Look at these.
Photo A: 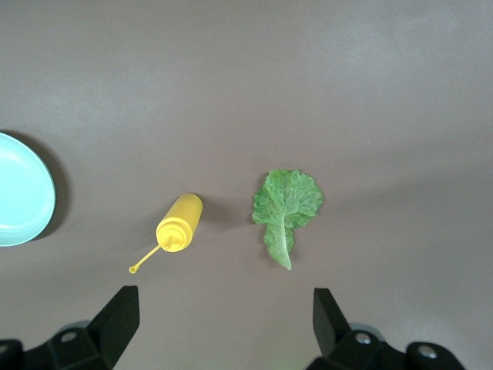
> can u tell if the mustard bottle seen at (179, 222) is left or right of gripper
left
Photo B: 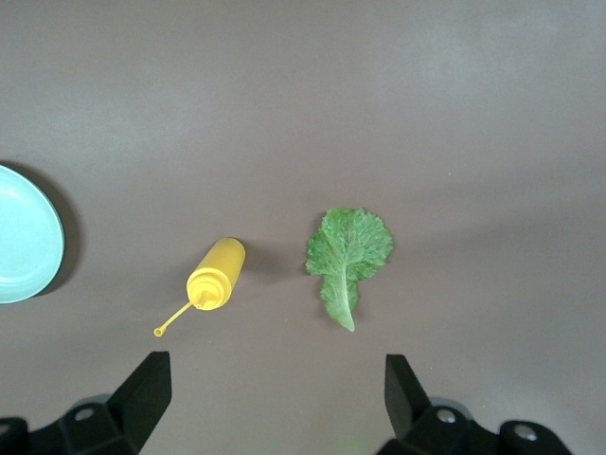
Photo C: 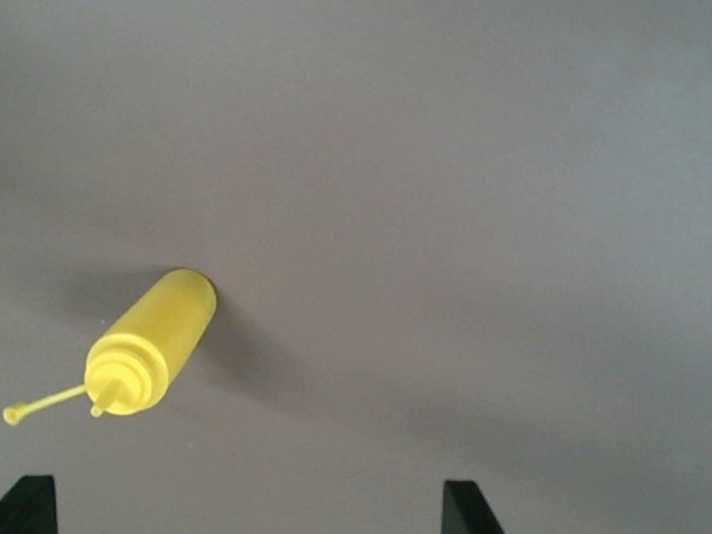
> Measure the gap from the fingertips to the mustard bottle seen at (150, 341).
21.1 cm
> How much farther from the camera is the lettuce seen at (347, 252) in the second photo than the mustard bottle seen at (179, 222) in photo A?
12.5 cm
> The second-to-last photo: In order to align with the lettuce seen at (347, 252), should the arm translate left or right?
right
